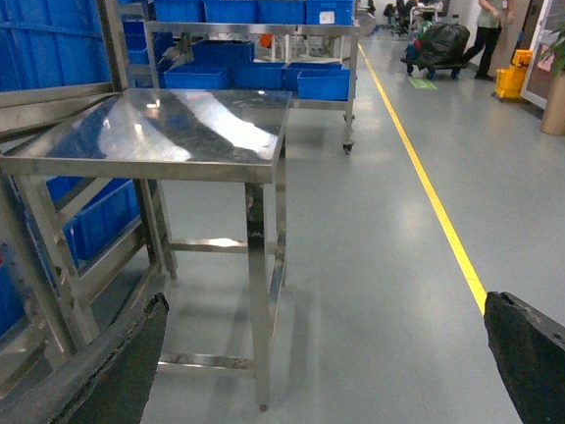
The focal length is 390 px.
point (101,286) distance to camera (m): 1.290
point (159,323) depth value (m): 0.094
distance camera to point (555,343) (m): 0.080
